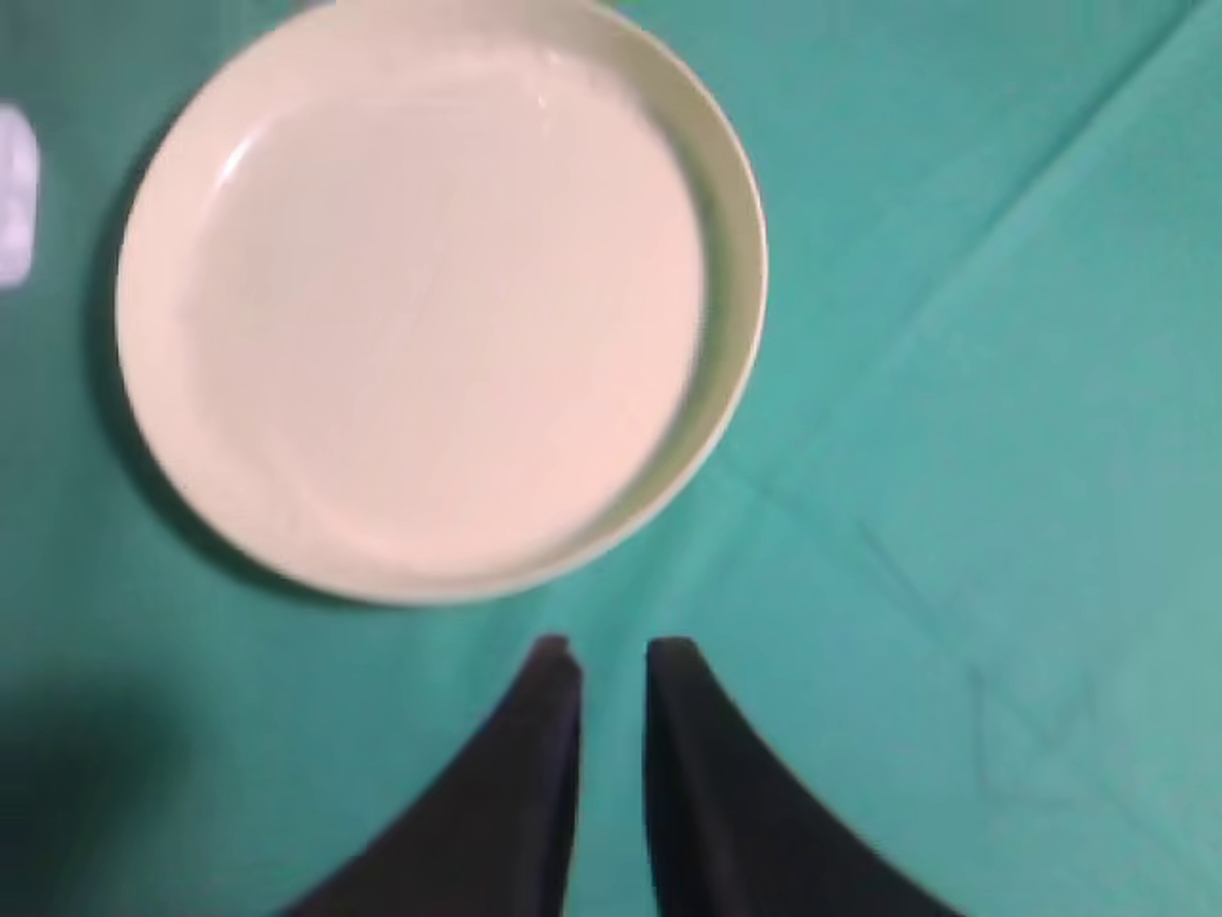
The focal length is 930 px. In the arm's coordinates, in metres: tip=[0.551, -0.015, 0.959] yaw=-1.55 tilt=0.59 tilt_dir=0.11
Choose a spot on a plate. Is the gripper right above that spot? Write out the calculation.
Plate: at (442, 295)
Where the gripper would land: (627, 593)
Gap right in the image ≈ -0.060 m
Gap up in the image ≈ 0.095 m
Image right, in the arm's axes = (cos(yaw), sin(yaw)) = (cos(-1.55), sin(-1.55)) = (0.021, -1.000)
Image up, in the arm's axes = (-sin(yaw), cos(yaw)) = (1.000, 0.021)
Move = gap right × image right + gap up × image up = -0.060 × (0.021, -1.000) + 0.095 × (1.000, 0.021) = (0.094, 0.062) m
Target = tip + move = (0.551, -0.015) + (0.094, 0.062) = (0.645, 0.047) m
Length of the move = √(0.094² + 0.062²) = 0.113 m
Lined up (within 0.02 m)? 0.113 ≥ 0.02, so no
